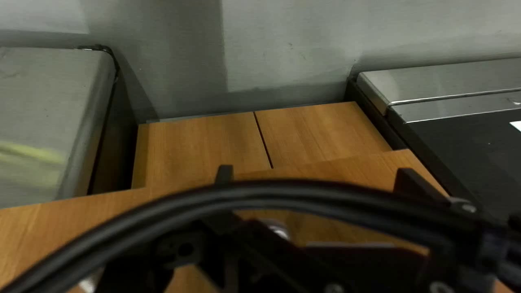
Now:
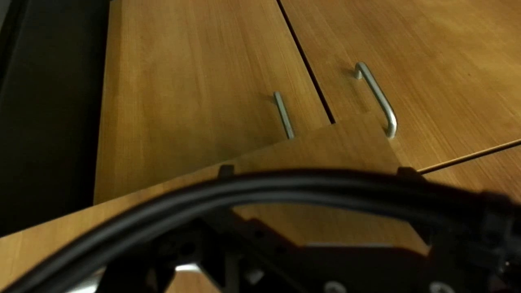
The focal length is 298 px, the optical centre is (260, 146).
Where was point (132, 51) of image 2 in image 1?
[157, 175]
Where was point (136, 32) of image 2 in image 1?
[161, 159]
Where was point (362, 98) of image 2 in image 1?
hidden
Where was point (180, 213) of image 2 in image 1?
on the gripper
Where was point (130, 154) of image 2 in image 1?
hidden
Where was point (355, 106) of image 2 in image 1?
hidden
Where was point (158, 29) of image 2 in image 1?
[180, 161]
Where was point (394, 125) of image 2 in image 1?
hidden
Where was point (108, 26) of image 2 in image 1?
[136, 147]
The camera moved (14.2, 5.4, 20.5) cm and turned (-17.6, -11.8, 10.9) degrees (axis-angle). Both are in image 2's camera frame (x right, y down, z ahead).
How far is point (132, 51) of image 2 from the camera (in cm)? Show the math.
Match in image 1: (157, 175)
Lens distortion: small
Without the rotation = (157, 175) rotated by (17.6, 11.8, -10.9) degrees = (220, 96)
Shift in x = 220 - 132 = 88 px
Pixels from centre = 220 - 260 = -40 px
Depth = (focal length · move right - pixels from centre · move ahead) / shift = (298 · 14.2 - (-40) · 20.5) / 88 = (4231.6 - (-820)) / 88 = 5051.6 / 88 = 57.4 cm
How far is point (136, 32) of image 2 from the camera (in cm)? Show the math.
Match in image 1: (161, 159)
Lens distortion: small
Without the rotation = (161, 159) rotated by (17.6, 11.8, -10.9) degrees = (220, 80)
Shift in x = 220 - 136 = 84 px
Pixels from centre = 220 - 260 = -40 px
Depth = (focal length · move right - pixels from centre · move ahead) / shift = (298 · 14.2 - (-40) · 20.5) / 84 = (4231.6 - (-820)) / 84 = 5051.6 / 84 = 60.1 cm
